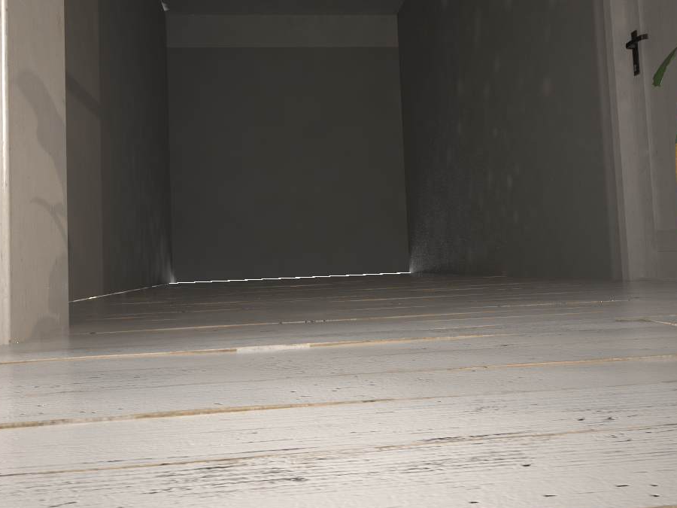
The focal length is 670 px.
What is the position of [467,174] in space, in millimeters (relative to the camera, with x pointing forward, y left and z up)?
(5331, -1038, 642)

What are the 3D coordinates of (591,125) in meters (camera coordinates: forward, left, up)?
(3.33, -1.28, 0.65)

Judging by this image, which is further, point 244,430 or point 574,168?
point 574,168

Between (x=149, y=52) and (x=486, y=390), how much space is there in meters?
6.04

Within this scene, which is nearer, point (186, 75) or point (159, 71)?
point (159, 71)

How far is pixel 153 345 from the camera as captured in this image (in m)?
1.21

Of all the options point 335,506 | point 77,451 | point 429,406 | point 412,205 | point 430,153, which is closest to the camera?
point 335,506

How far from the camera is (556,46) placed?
144 inches

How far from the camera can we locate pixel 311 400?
0.67m

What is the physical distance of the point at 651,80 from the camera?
301 centimetres

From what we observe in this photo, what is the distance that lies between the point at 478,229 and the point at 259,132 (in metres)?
3.24

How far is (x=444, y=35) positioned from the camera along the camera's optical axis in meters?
5.78

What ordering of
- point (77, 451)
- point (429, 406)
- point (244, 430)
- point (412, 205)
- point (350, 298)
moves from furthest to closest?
point (412, 205)
point (350, 298)
point (429, 406)
point (244, 430)
point (77, 451)

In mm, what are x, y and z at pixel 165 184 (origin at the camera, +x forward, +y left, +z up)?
(6887, 1802, 728)

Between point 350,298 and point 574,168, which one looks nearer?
point 350,298

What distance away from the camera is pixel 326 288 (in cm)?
367

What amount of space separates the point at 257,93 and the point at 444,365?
6939mm

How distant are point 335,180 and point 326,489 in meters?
7.18

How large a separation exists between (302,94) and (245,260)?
6.51ft

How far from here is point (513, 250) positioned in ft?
14.6

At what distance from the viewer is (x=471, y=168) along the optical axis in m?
5.23

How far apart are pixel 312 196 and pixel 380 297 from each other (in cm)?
506

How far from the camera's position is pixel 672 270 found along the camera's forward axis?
9.62 feet
